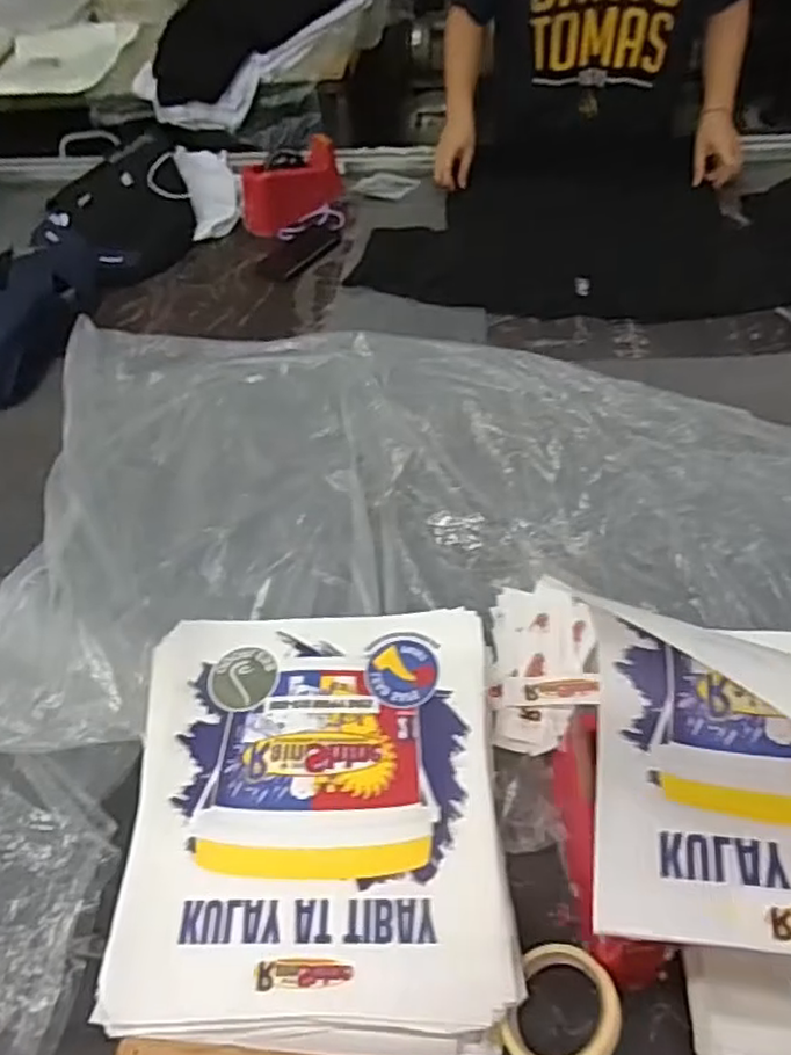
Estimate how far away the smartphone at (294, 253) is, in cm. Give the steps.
Edge pixels: (264, 278), (331, 228)
True size across the line of sight: about 15.7 cm
Size in the image = sqrt((331 - 264)^2 + (278 - 228)^2) = 84 px
Focal length: about 750 px
Depth = focal length * true size / size in the image = 750 * 15.7 / 84 = 140.2 cm
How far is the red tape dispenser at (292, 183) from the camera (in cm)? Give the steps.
Edge pixels: (242, 210), (337, 166)
True size across the line of sight: about 20.1 cm
Size in the image = sqrt((337 - 242)^2 + (210 - 166)^2) = 105 px
Depth = focal length * true size / size in the image = 750 * 20.1 / 105 = 143.6 cm
